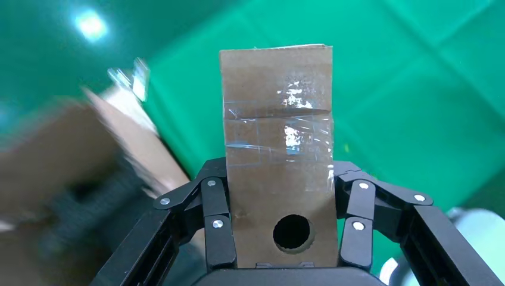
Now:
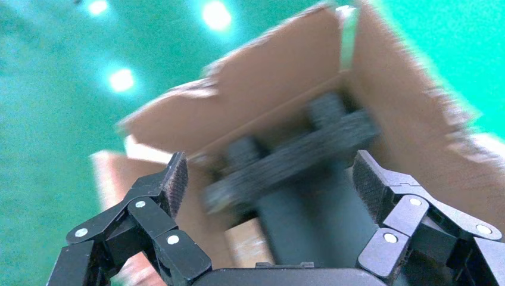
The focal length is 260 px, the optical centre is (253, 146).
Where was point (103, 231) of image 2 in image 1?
on the gripper
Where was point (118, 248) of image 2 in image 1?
on the gripper
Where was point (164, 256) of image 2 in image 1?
on the gripper
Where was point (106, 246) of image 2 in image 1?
on the gripper
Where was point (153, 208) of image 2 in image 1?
on the gripper
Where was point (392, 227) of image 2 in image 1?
on the gripper
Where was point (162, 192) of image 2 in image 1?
on the gripper
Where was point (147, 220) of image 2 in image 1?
on the gripper
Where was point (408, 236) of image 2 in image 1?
on the gripper
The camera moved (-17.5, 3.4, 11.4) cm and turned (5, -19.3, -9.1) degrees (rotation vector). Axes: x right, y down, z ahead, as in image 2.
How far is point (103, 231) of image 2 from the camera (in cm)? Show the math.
Match in image 1: it moves with the camera, so can't triangulate
Depth ≈ 9.3 cm
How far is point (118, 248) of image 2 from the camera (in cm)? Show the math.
Match in image 1: it moves with the camera, so can't triangulate
Depth ≈ 9.9 cm
